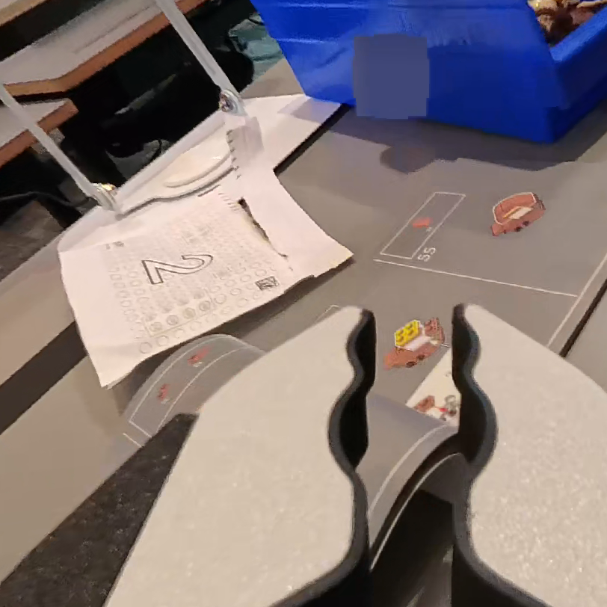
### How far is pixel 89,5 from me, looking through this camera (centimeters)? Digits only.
235.5

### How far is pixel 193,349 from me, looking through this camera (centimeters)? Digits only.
25.3

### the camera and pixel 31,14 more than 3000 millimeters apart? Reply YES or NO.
NO.

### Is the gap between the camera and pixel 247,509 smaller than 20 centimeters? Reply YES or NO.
YES.

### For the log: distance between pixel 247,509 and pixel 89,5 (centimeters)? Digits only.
257.7

